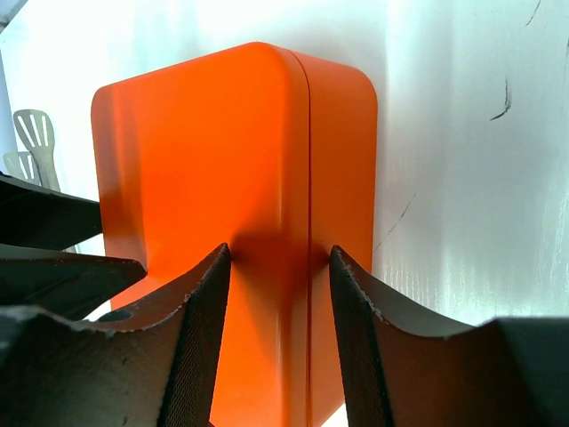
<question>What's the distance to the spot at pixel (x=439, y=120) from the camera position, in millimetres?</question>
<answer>Approx. 147 millimetres</answer>
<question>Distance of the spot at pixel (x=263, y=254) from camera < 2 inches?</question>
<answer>No</answer>
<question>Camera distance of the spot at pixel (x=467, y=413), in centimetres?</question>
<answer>Approx. 4.4 centimetres</answer>
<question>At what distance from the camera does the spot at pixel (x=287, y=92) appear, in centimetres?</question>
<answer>Approx. 11.9 centimetres</answer>
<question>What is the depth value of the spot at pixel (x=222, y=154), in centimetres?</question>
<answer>Approx. 14.4 centimetres</answer>
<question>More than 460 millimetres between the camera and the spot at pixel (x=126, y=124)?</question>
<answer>No</answer>
